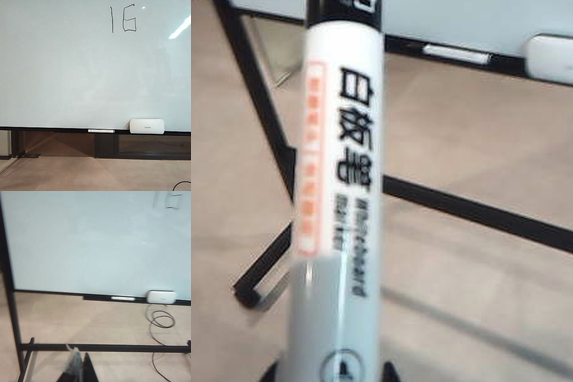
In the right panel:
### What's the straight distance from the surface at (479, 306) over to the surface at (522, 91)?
0.85 m

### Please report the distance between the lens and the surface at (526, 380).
1.19 m

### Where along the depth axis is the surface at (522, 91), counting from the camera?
1.88 m

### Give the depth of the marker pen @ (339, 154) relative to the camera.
0.09 m

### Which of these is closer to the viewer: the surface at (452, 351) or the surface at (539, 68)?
the surface at (539, 68)

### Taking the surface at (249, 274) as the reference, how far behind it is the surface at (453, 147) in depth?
0.36 m

